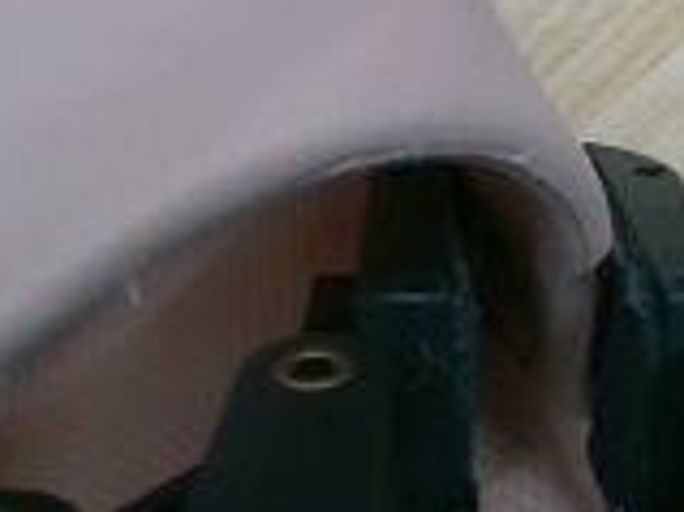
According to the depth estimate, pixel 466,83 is nine centimetres from the camera.
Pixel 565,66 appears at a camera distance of fourteen centimetres.
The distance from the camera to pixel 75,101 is ten centimetres.
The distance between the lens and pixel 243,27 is ten centimetres.
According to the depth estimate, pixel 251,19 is ten centimetres from the camera.
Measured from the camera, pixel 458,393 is eight centimetres away.
